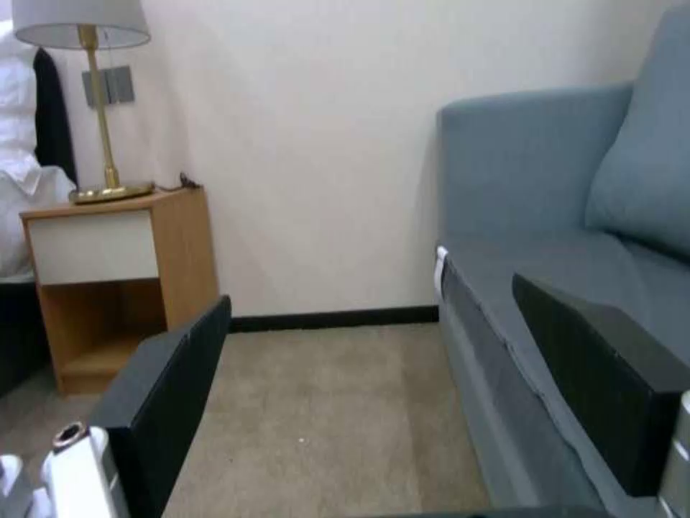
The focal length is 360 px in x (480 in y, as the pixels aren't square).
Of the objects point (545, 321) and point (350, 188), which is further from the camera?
point (350, 188)

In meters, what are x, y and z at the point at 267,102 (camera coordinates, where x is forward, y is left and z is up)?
(1.201, 0.263, 0.389)

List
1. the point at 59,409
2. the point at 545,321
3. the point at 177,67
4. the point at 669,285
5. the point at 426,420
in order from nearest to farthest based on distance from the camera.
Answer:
1. the point at 545,321
2. the point at 669,285
3. the point at 426,420
4. the point at 59,409
5. the point at 177,67

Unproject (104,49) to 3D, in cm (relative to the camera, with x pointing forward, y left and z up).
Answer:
(113.7, 77.7, 50.0)

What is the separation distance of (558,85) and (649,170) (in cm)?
46.2

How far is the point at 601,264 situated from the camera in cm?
69.4

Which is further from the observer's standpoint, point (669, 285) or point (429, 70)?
point (429, 70)

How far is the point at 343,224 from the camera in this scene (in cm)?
125.9

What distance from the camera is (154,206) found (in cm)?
96.9

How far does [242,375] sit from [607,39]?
1383 mm

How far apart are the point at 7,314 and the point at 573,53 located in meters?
1.79

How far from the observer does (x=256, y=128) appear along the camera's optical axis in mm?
1220

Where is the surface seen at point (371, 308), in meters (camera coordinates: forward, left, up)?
(1.310, -0.099, -0.148)

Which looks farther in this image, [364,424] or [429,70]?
[429,70]

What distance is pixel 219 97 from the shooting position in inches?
47.64

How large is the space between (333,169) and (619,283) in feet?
2.78

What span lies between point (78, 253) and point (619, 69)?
1675 mm

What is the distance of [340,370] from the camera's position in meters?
1.08

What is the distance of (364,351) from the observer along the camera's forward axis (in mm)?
1168

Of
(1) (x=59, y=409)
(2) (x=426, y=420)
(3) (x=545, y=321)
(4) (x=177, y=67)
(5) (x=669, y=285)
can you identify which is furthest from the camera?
(4) (x=177, y=67)

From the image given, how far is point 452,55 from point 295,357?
894 mm

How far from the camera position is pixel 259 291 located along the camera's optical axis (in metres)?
1.33

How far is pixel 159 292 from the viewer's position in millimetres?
1318
